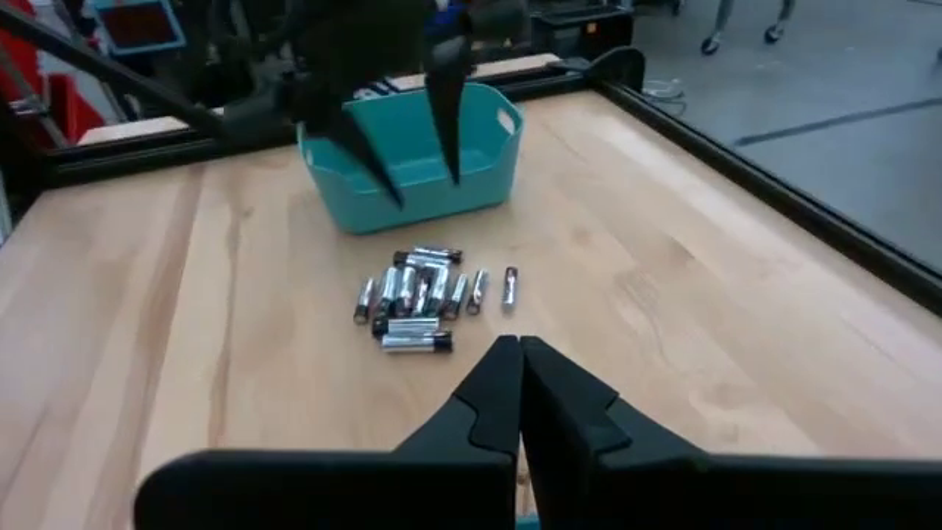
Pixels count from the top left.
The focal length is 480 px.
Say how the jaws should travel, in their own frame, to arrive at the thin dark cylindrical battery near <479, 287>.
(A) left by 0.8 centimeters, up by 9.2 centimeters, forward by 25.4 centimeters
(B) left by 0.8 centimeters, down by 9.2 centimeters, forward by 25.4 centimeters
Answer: (B)
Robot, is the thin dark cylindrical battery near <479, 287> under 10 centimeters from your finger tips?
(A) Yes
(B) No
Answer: (B)
